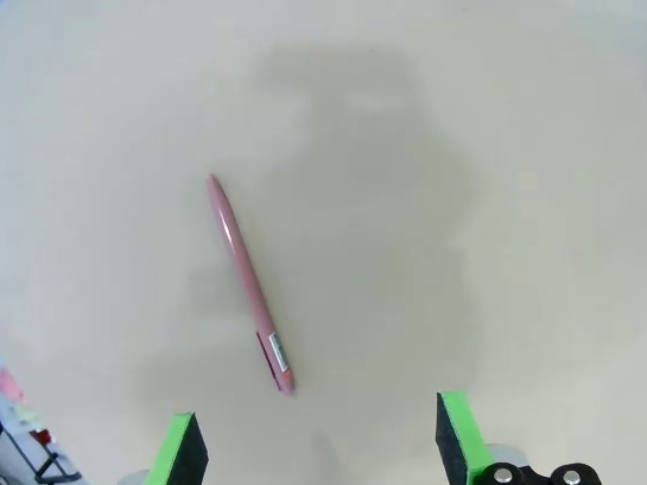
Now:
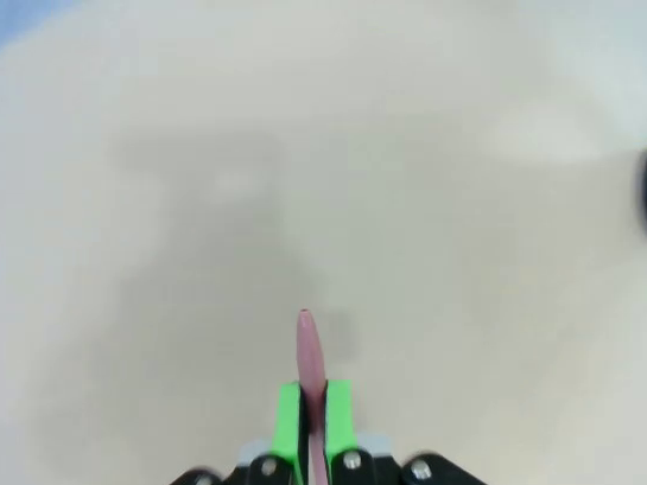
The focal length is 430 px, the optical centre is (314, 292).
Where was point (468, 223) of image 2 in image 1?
[523, 61]
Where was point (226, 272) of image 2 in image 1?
[269, 101]
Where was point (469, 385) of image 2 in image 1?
[530, 241]
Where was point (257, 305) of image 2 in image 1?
[299, 133]
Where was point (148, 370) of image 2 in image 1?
[197, 199]
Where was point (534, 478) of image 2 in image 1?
[603, 371]
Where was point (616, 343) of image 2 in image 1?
out of view
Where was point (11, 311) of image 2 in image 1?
[77, 154]
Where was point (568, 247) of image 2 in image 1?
[642, 105]
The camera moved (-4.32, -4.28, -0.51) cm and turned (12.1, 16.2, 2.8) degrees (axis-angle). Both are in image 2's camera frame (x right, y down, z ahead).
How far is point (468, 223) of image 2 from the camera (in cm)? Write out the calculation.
In image 1: (523, 61)
Lens distortion: too large to triangulate
Estimated depth ≈ 24.0 cm
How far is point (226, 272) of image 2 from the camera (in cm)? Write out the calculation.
In image 1: (269, 101)
Lens distortion: too large to triangulate
Estimated depth ≈ 21.9 cm
